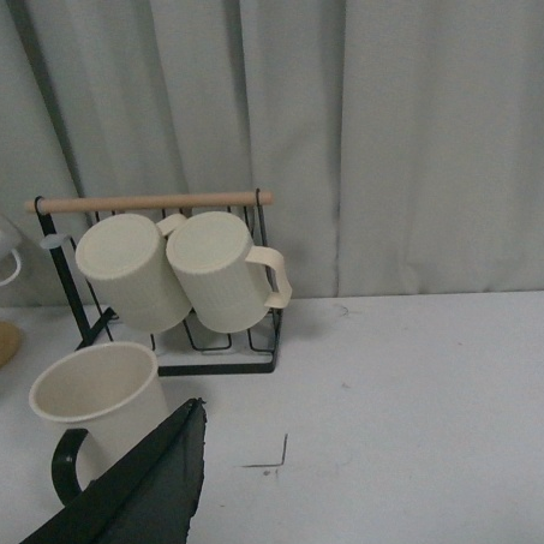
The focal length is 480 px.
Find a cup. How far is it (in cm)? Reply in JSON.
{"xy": [216, 263], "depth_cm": 40.8}
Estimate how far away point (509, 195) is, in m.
0.544
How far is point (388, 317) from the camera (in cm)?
59.5
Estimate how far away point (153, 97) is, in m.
0.475
